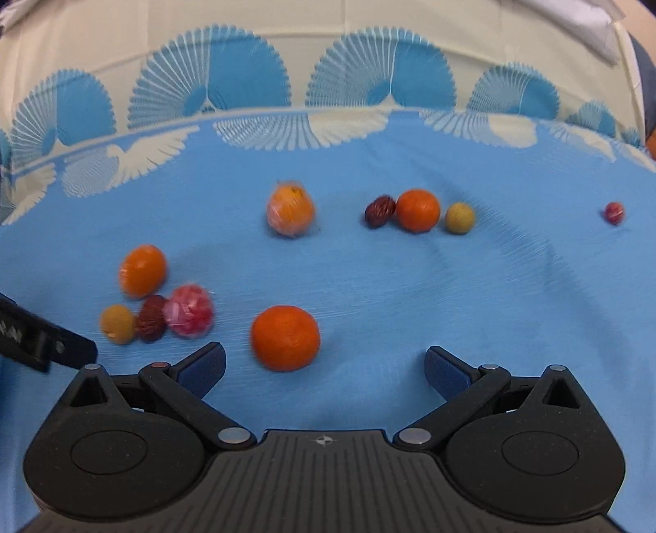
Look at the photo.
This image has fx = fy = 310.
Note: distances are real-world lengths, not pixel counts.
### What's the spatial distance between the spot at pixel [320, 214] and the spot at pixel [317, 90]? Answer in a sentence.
The distance of the spot at pixel [320, 214] from the spot at pixel [317, 90] is about 30.2cm.

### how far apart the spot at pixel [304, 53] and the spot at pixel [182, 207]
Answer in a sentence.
The spot at pixel [304, 53] and the spot at pixel [182, 207] sit about 32.2cm from each other.

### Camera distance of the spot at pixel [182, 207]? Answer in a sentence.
The photo places the spot at pixel [182, 207] at a depth of 27.9cm.

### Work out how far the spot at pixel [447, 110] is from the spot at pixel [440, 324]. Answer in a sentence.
In the real scene, the spot at pixel [447, 110] and the spot at pixel [440, 324] are separated by 45.6cm, point to point.

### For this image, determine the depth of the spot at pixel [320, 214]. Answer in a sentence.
The spot at pixel [320, 214] has a depth from the camera of 25.7cm.

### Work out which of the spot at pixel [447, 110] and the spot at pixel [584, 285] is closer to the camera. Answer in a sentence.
Measured from the camera, the closer of the spot at pixel [447, 110] and the spot at pixel [584, 285] is the spot at pixel [584, 285].

